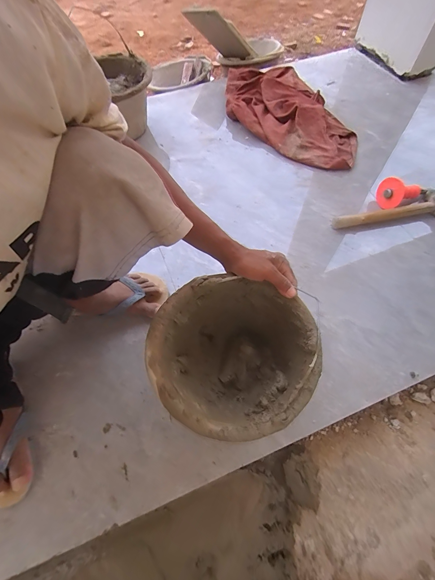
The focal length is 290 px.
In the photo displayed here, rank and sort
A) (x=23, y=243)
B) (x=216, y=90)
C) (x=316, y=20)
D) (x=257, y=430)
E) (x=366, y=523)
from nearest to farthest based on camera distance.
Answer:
(x=23, y=243) < (x=257, y=430) < (x=366, y=523) < (x=216, y=90) < (x=316, y=20)

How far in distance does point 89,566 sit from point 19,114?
0.606m

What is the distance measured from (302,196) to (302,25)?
1.835 metres

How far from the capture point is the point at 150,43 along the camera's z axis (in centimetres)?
186.7

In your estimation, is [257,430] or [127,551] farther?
[127,551]

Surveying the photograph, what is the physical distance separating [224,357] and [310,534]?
332 millimetres

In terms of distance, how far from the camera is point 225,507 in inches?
19.15

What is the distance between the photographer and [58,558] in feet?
1.495

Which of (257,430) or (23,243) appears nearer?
(23,243)

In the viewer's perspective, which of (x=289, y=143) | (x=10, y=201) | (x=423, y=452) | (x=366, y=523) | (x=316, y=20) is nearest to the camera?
(x=10, y=201)

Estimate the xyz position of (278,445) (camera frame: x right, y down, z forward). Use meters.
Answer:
(0.109, 0.279, 0.515)

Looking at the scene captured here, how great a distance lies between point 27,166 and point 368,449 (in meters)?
0.675

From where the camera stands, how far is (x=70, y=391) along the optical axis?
570 millimetres

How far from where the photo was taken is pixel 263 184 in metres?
0.841

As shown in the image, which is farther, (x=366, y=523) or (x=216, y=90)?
(x=216, y=90)

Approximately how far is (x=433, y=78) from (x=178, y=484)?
5.153ft

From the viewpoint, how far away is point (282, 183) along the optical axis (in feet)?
2.753

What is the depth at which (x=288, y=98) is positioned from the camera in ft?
3.161

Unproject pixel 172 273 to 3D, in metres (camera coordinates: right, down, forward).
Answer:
(-0.108, -0.039, 0.698)

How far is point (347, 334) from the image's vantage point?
61.2 centimetres

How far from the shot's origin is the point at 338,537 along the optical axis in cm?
49.0

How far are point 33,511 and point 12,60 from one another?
0.620m

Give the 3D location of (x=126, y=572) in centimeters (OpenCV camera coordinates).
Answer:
(-14.1, 43.7, 44.4)
